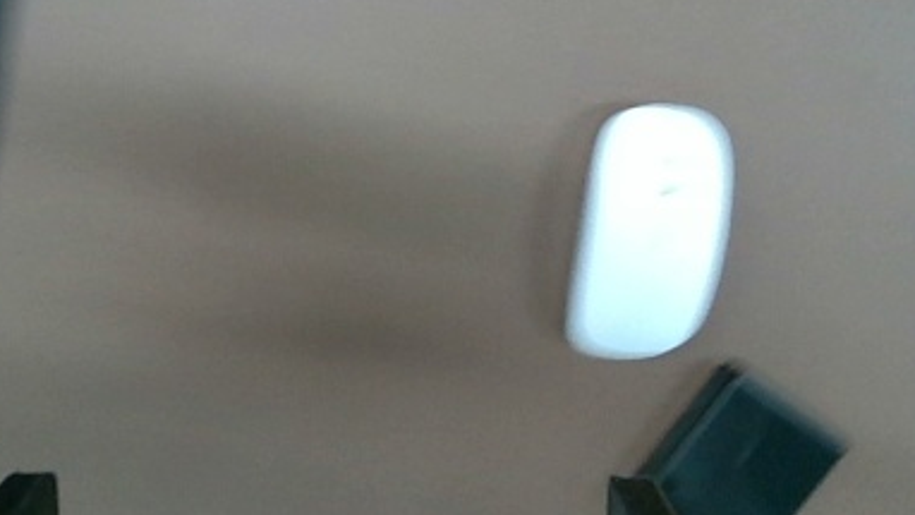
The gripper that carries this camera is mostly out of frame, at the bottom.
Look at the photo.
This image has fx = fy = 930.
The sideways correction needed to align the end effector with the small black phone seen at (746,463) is 18 centimetres right.
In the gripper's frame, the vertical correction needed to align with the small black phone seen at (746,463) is 11 centimetres down.
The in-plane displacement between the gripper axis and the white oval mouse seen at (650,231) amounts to 12 centimetres right and 1 centimetre up.
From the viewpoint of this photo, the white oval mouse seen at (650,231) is 40 centimetres away.
